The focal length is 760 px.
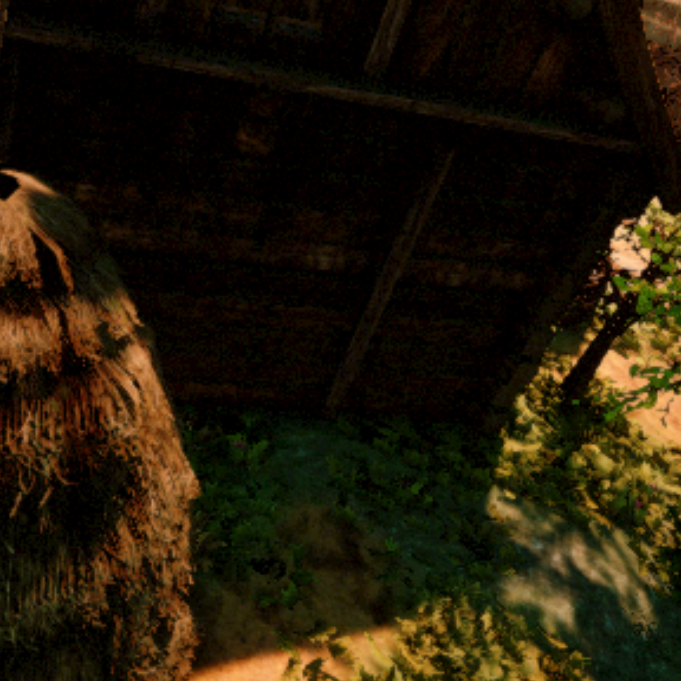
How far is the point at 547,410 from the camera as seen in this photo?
1077cm

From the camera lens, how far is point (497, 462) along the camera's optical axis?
9.38 m

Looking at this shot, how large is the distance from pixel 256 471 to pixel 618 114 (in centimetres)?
471

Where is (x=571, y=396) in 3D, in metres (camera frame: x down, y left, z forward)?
(0.70, -2.84, 10.85)

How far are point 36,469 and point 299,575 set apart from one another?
12.4 ft

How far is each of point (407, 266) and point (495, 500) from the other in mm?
2786

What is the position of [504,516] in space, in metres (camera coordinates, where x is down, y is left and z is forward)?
(1.85, -1.61, 8.72)

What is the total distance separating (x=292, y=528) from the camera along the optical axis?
7177mm

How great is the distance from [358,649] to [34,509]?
3665 mm

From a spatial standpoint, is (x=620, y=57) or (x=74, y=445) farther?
(x=620, y=57)

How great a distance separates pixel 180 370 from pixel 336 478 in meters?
1.96

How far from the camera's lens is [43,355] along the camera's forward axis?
323cm

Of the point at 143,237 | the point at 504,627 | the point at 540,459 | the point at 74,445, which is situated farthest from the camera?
the point at 540,459

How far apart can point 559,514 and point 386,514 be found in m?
2.17

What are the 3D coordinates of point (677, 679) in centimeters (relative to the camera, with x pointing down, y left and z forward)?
(314, -298, 809)

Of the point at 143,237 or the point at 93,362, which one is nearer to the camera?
the point at 93,362

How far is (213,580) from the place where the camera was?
6094 mm

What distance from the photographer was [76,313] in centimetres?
340

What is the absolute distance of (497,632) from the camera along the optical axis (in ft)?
23.7

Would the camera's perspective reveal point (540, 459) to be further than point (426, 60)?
Yes

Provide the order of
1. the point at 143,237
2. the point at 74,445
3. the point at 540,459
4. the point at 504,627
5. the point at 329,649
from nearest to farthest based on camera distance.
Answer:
1. the point at 74,445
2. the point at 329,649
3. the point at 143,237
4. the point at 504,627
5. the point at 540,459

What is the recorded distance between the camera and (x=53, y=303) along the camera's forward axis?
11.0 feet

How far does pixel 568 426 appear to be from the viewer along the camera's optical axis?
10591 mm
